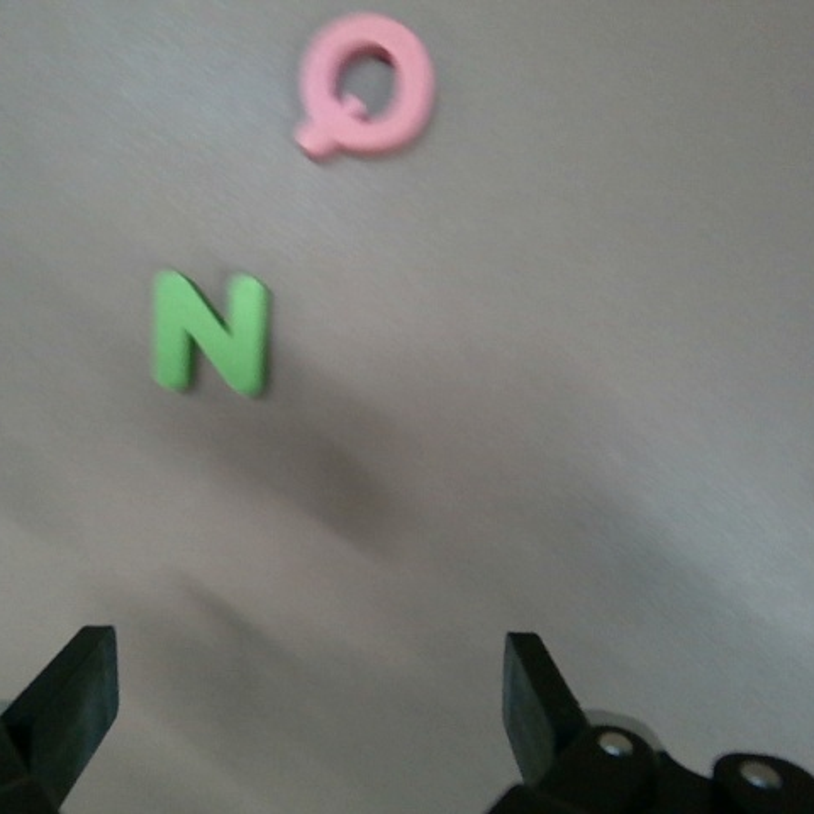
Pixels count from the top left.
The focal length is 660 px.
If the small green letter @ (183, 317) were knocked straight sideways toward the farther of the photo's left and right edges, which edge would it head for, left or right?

right

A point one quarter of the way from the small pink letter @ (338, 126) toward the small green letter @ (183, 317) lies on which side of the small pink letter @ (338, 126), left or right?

left

